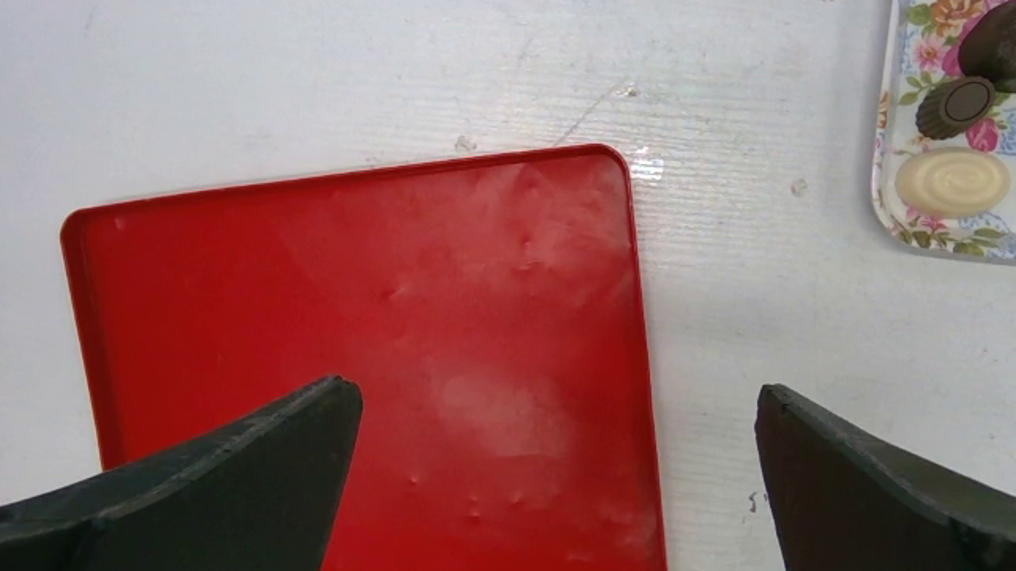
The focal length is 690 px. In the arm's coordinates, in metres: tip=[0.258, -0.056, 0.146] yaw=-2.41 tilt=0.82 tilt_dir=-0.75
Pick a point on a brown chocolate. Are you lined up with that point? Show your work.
Brown chocolate: at (1010, 43)
Going straight down, the gripper lands at: (599, 338)
Offset right in the image ≈ 0.148 m
Offset up in the image ≈ 0.109 m
Image right, in the arm's axes = (cos(yaw), sin(yaw)) = (cos(-2.41), sin(-2.41)) = (-0.744, -0.668)
Image up, in the arm's axes = (-sin(yaw), cos(yaw)) = (0.668, -0.744)
Move = offset right × image right + offset up × image up = 0.148 × (-0.744, -0.668) + 0.109 × (0.668, -0.744) = (-0.037, -0.180) m
New position = tip + move = (0.258, -0.056) + (-0.037, -0.180) = (0.221, -0.236) m
Distance to move = √((-0.037)² + (-0.180)²) = 0.184 m
Lined up (within 0.02 m)? 0.184 ≥ 0.02, so no
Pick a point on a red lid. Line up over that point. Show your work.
Red lid: at (434, 279)
Going straight down, the gripper lands at: (599, 338)
Offset right in the image ≈ -0.070 m
Offset up in the image ≈ 0.024 m
Image right, in the arm's axes = (cos(yaw), sin(yaw)) = (cos(-2.41), sin(-2.41)) = (-0.744, -0.668)
Image up, in the arm's axes = (-sin(yaw), cos(yaw)) = (0.668, -0.744)
Move = offset right × image right + offset up × image up = -0.070 × (-0.744, -0.668) + 0.024 × (0.668, -0.744) = (0.068, 0.029) m
New position = tip + move = (0.258, -0.056) + (0.068, 0.029) = (0.326, -0.027) m
Distance to move = √(0.068² + 0.029²) = 0.074 m
Already lined up (within 0.02 m)? 0.074 ≥ 0.02, so no
